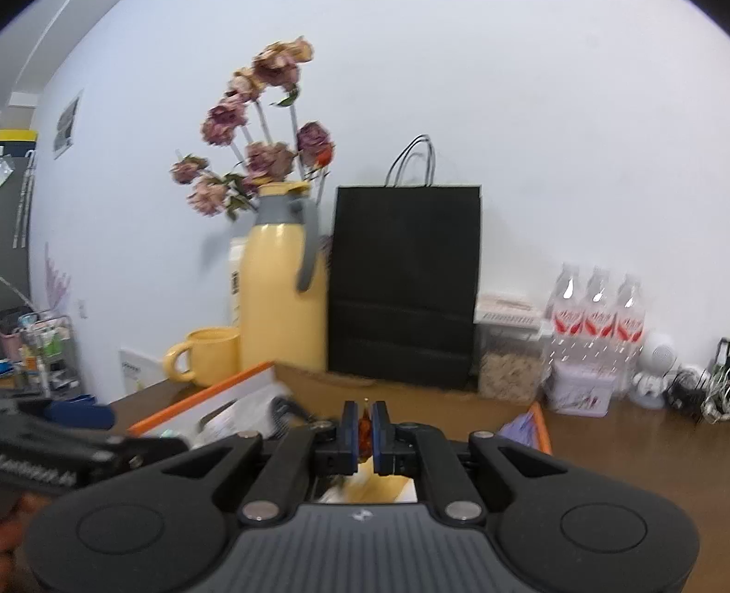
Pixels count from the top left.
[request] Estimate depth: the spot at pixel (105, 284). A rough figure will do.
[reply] Approximately 108 cm
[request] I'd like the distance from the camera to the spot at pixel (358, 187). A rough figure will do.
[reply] Approximately 57 cm
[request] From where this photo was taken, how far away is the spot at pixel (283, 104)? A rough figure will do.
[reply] Approximately 43 cm
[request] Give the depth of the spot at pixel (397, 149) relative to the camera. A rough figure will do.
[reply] Approximately 63 cm
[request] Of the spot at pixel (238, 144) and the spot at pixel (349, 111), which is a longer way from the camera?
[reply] The spot at pixel (238, 144)
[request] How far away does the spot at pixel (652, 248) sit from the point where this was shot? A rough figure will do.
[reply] Approximately 47 cm
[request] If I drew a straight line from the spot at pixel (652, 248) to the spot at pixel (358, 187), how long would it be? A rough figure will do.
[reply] Approximately 56 cm
